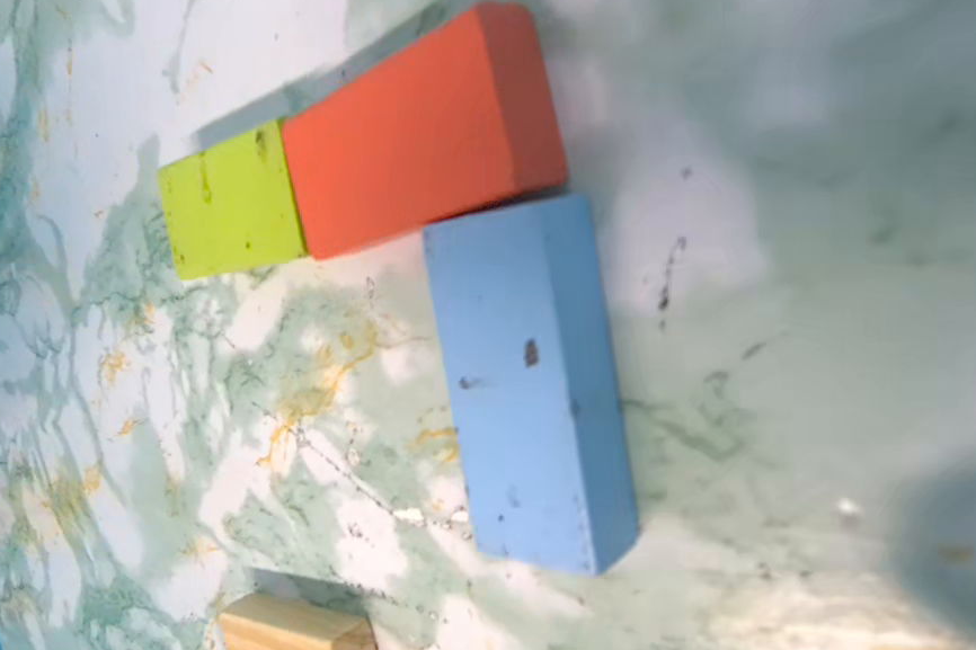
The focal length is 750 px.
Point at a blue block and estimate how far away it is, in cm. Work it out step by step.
Pixel: (532, 379)
Opposite edges: (503, 208), (563, 572)
Apparent span = √((563 − 503)² + (572 − 208)²) = 369 px
Actual span ≈ 5.8 cm
Depth = focal length × actual span ÷ apparent span = 750 × 5.8 ÷ 369 = 11.8 cm
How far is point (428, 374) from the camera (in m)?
0.165
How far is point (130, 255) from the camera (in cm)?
26.0
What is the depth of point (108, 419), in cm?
30.1
